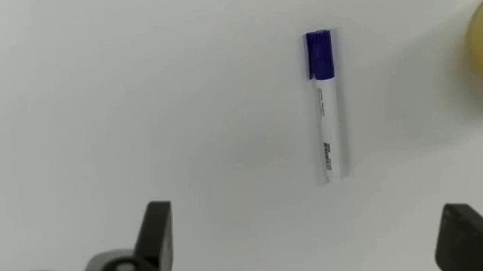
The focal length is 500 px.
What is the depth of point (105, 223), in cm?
47.1
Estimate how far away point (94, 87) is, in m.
0.42
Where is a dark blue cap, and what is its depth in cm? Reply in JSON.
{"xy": [319, 43], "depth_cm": 39.1}
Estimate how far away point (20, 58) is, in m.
0.41
